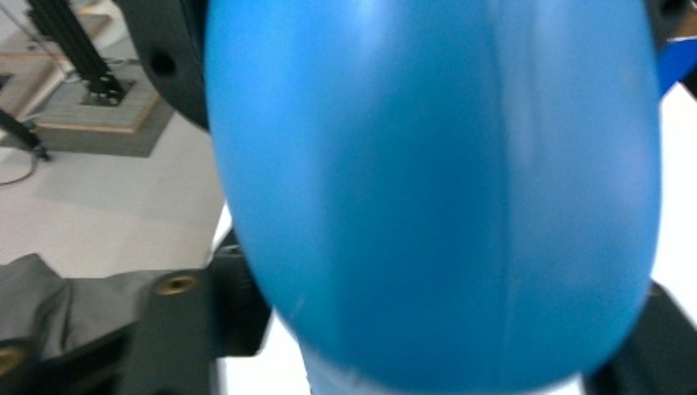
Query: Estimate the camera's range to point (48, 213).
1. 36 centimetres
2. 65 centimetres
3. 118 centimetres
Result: 3.
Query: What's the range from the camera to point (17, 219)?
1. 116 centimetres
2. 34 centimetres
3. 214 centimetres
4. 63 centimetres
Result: 1.
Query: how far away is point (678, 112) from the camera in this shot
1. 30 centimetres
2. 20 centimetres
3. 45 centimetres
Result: 3.
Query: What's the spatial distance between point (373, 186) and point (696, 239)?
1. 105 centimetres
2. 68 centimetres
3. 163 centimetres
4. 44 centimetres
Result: 4.
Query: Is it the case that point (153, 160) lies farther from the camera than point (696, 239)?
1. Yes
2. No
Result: 1.
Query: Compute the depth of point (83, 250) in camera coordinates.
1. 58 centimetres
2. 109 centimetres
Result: 2.
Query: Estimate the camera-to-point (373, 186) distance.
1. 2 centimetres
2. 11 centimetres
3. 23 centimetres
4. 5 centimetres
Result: 4.
